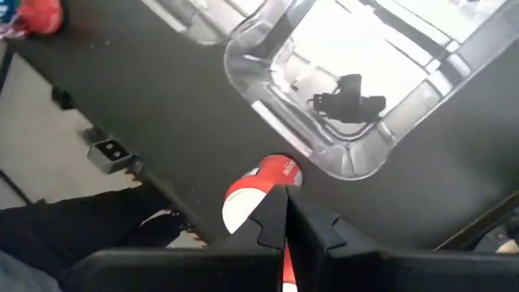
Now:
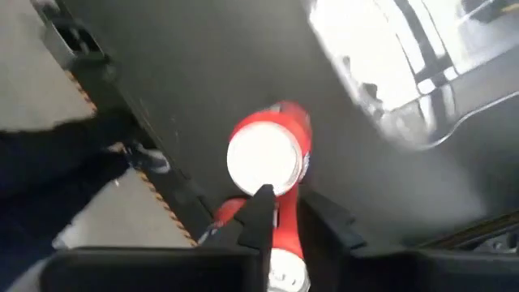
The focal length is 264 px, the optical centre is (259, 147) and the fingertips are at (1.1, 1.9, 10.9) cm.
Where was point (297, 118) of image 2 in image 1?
[272, 173]
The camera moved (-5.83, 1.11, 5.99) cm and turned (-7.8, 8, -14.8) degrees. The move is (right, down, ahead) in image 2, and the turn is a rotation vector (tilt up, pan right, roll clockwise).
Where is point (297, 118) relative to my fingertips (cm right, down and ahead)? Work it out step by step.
Same point in image 1: (272, 173)
Lens distortion: small
Without the rotation = (272, 173) rotated by (7.8, -8, 14.8) degrees = (233, 135)
Disparity in x = 233 − 297 = -64 px
Pixels from centre = 233 − 259 = -26 px
Depth = (focal length × move right − pixels from centre × move ahead) ÷ disparity = (264 × (-5.83) − (-26) × 5.99) ÷ (-64) = (-1539.12 − (-155.74)) ÷ (-64) = -1383.38 ÷ (-64) = 21.6 cm
Right of the camera = (x − centre x) × depth ÷ focal length = (297 − 259) × 21.6 ÷ 264 = 3.1 cm
Down from the camera = (y − centre y) × depth ÷ focal length = (118 − 147) × 21.6 ÷ 264 = -2.4 cm
From the fingertips = (right, down, depth) − fingertips = (3.1, -2.4, 21.6) − (1.1, 1.9, 10.9) = (2.0, -4.3, 10.7) cm
Is that point where the fingertips would close? no
